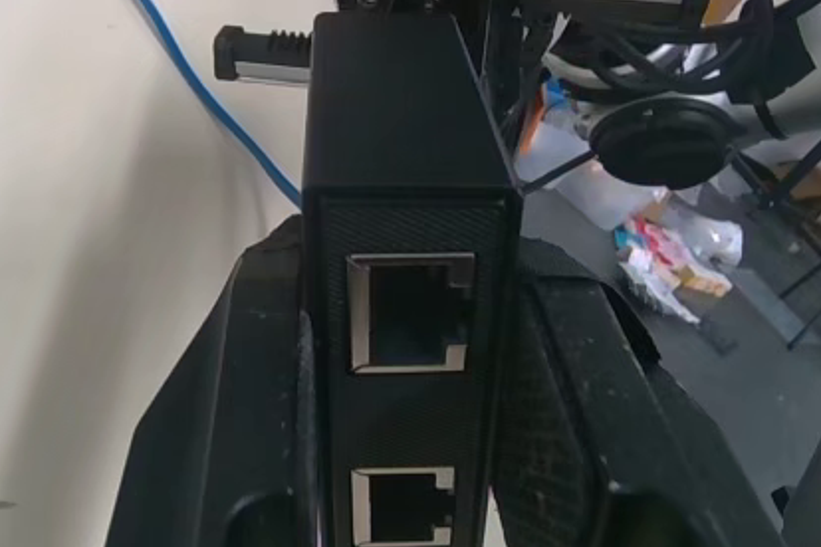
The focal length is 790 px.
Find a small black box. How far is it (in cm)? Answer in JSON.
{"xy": [411, 197], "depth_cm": 7.2}
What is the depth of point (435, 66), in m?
0.098
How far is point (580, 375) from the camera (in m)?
0.065
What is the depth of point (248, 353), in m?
0.068
